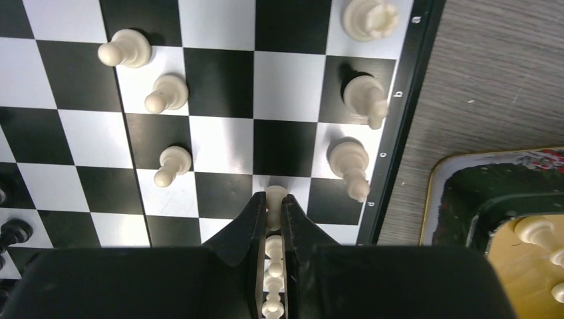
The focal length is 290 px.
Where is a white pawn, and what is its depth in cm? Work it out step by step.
Location: (126, 51)
Opposite edges: (100, 46), (151, 50)
Apparent size = √((151 - 100)² + (50 - 46)²) = 51 px
Actual size ≈ 2.1 cm
Depth = focal length · actual size / apparent size = 290 · 2.1 / 51 = 11.9 cm
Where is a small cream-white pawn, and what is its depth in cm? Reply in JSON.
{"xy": [167, 98], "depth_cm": 11.9}
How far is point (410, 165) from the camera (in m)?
0.171
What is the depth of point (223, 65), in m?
0.129
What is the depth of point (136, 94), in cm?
13.6
